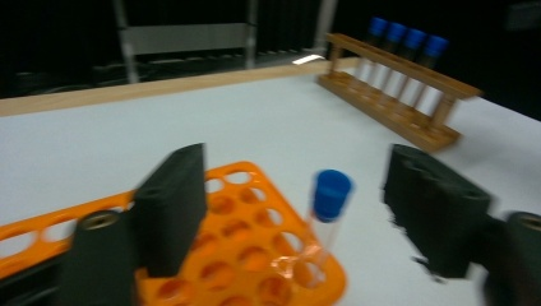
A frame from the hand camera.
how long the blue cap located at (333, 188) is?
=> 0.9 inches.
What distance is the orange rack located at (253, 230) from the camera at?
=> 6.8 inches.
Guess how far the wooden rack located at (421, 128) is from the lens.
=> 15.0 inches.
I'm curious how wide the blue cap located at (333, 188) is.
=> 0.5 inches.
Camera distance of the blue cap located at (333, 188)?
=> 4.5 inches.
